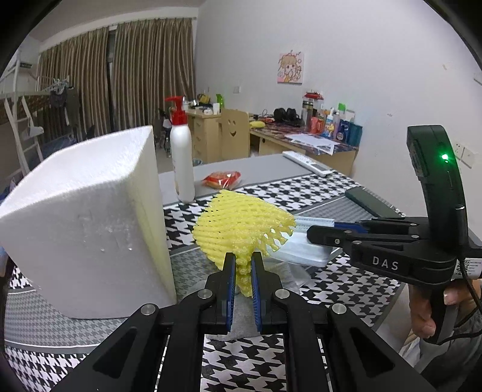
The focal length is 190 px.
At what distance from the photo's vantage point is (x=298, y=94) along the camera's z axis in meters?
1.26

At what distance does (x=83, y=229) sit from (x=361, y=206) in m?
0.48

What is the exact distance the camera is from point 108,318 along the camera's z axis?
0.478ft

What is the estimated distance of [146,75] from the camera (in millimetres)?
2418

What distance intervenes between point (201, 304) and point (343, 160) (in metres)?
1.13

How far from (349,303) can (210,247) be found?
188 mm

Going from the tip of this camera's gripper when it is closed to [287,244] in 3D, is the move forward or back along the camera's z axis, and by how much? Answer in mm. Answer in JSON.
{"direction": "forward", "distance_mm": 65}

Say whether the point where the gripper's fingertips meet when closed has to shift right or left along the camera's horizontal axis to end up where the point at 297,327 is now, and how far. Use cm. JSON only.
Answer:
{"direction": "right", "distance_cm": 2.1}

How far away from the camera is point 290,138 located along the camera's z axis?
86.9cm

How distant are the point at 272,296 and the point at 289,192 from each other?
13.76 inches

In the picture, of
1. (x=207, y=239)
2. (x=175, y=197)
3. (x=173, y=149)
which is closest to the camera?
(x=207, y=239)

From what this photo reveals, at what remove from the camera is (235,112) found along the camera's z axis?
1.06 meters

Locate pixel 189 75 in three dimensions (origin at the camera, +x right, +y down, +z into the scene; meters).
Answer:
(-1.041, -2.652, 2.828)

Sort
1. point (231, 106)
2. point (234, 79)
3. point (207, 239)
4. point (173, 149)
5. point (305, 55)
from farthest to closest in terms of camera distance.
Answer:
1. point (231, 106)
2. point (234, 79)
3. point (305, 55)
4. point (173, 149)
5. point (207, 239)

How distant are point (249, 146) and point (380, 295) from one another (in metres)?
1.05

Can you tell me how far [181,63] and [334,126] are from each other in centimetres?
331.1

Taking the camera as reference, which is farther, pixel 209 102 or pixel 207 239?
pixel 209 102

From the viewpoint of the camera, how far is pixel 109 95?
2.31 m

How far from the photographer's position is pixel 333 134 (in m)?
1.03

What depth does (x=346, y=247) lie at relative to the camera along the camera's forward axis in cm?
13.7

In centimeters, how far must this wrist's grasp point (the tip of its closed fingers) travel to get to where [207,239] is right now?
4.7

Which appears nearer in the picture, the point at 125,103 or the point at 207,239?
the point at 207,239

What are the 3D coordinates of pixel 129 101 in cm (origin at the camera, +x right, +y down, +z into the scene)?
(-207.5, -199.9, 253.0)

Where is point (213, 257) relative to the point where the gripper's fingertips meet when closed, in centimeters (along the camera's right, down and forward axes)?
(-2.4, 0.6, 2.3)

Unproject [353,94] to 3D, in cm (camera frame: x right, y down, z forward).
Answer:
(73.2, -76.0, 87.4)

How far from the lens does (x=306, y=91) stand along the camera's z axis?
1.18 m
